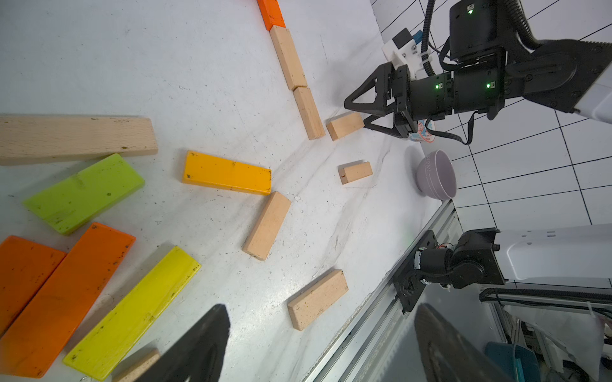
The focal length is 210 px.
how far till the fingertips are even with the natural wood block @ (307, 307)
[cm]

That'd be 11 cm.

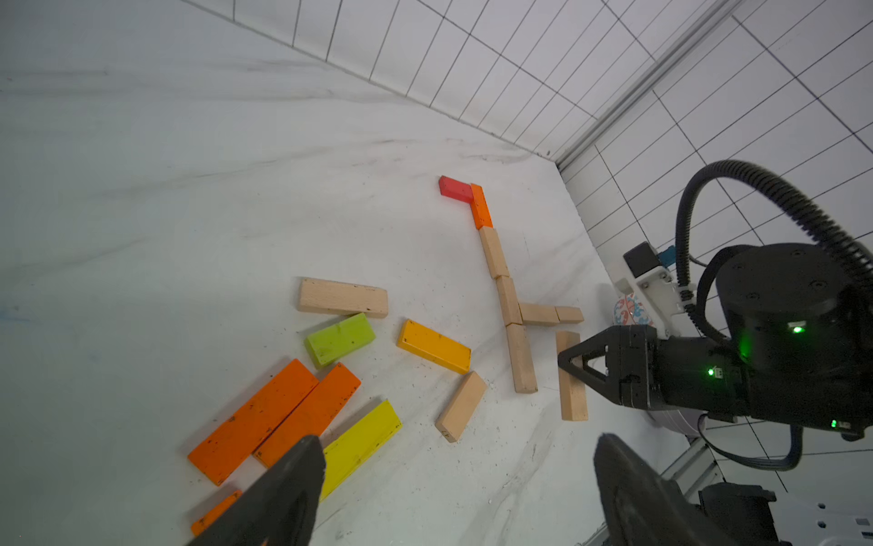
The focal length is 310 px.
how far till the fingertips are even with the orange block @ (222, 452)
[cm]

That'd be 8 cm.

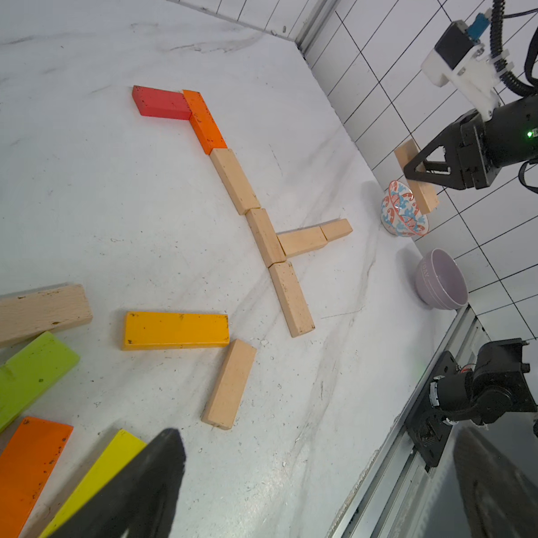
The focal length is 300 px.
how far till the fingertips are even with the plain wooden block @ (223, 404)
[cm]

That'd be 13 cm.

